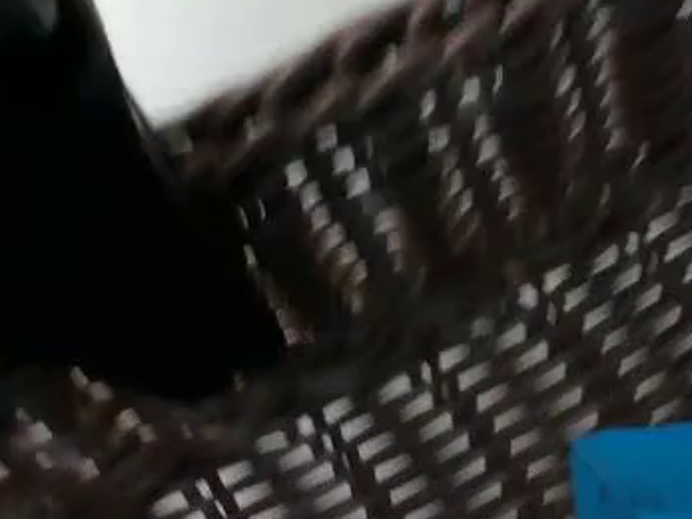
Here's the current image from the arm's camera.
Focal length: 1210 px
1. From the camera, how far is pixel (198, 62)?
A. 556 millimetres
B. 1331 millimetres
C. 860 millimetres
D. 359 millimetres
D. 359 millimetres
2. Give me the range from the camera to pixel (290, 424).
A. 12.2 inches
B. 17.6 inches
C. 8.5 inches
A. 12.2 inches
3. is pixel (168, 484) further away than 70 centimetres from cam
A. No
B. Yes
A. No
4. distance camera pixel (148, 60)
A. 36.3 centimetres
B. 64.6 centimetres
A. 36.3 centimetres
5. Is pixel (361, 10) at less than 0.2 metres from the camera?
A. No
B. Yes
A. No
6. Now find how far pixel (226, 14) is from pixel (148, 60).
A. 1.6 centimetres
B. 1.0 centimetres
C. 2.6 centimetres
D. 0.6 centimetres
C. 2.6 centimetres
